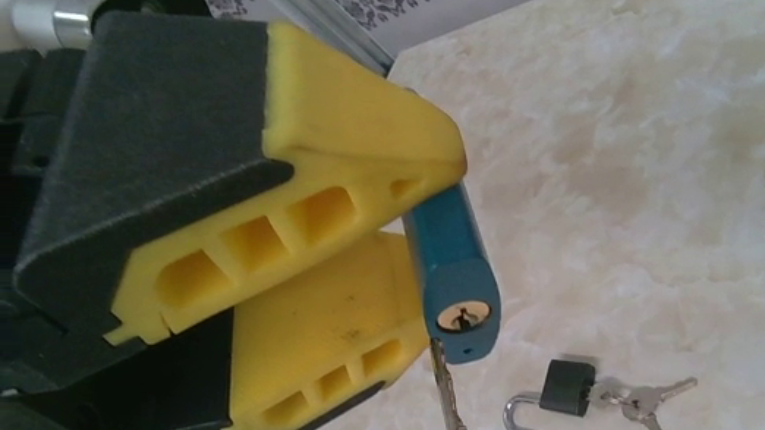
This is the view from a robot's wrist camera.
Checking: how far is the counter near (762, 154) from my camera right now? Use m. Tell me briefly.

About 0.344m from the camera.

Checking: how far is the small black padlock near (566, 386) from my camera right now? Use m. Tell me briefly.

About 0.347m from the camera.

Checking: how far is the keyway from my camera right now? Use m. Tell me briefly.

About 0.115m from the camera.

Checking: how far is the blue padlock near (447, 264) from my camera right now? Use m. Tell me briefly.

About 0.100m from the camera.

